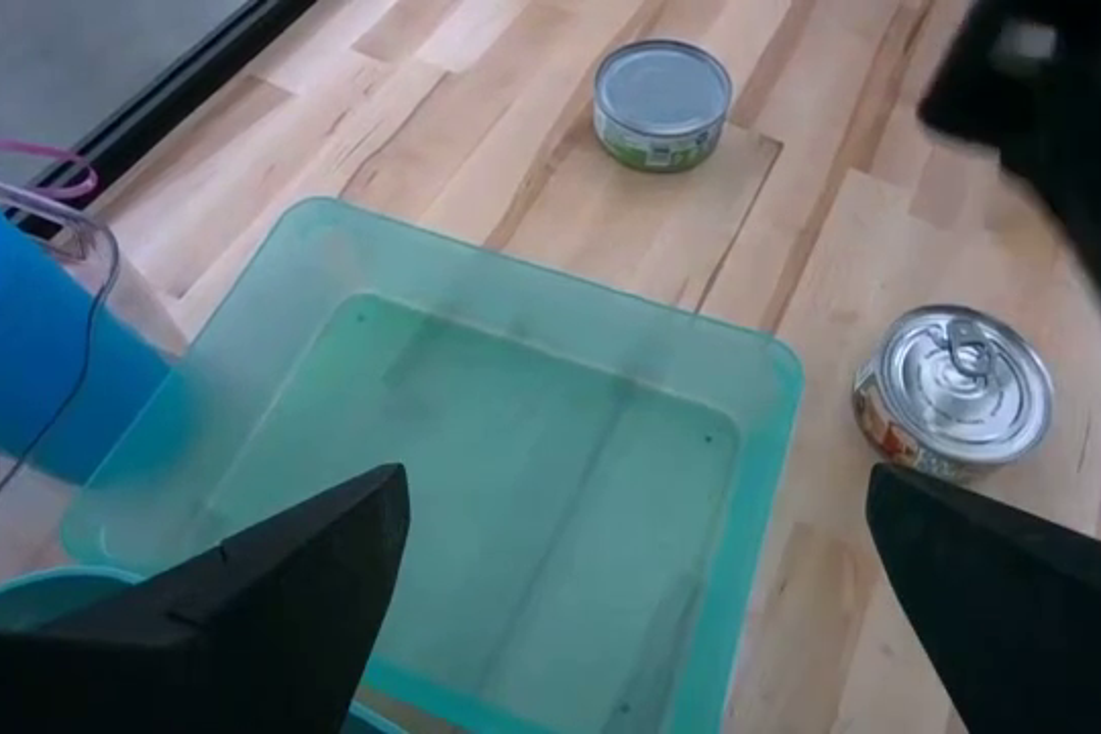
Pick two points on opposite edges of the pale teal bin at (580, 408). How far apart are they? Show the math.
Actual size ≈ 20.1 cm
Opposite edges: (373, 685), (505, 256)
Apparent size = √((505 - 373)² + (685 - 256)²) = 449 px
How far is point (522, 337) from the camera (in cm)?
35.9
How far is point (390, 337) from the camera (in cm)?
36.2
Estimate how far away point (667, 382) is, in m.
0.348
